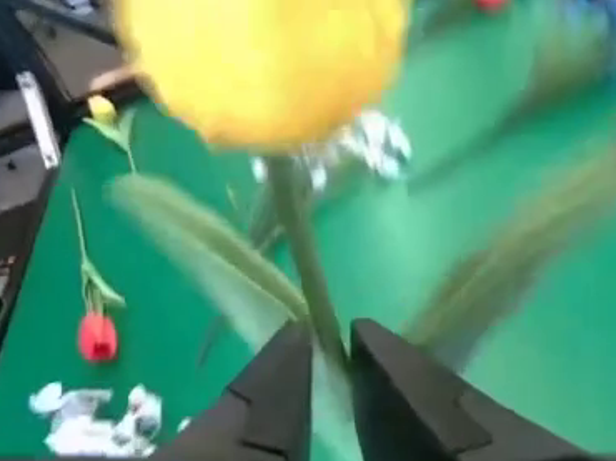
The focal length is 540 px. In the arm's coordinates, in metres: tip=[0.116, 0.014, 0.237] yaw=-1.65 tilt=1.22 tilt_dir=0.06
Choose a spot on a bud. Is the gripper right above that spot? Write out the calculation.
Bud: at (260, 40)
Spot straight below the gripper: (325, 346)
Error right in the picture ≈ 0.008 m (as if seen from straight overhead; perspective puts the point's pixel left of the landing spot)
Error up in the picture ≈ 0.005 m
Picture right, in the arm's axes = (cos(yaw), sin(yaw)) = (cos(-1.65), sin(-1.65)) = (-0.079, -0.997)
Picture up, in the arm's axes = (-sin(yaw), cos(yaw)) = (0.997, -0.079)
Move = error right * picture right + error up * picture up = 0.008 * (-0.079, -0.997) + 0.005 * (0.997, -0.079) = (0.004, -0.008) m
New position = tip + move = (0.116, 0.014) + (0.004, -0.008) = (0.120, 0.006) m
Distance to move = sqrt(0.004^2 + (-0.008)^2) = 0.009 m
Lined up (within 0.02 m)? 0.009 < 0.02, so yes
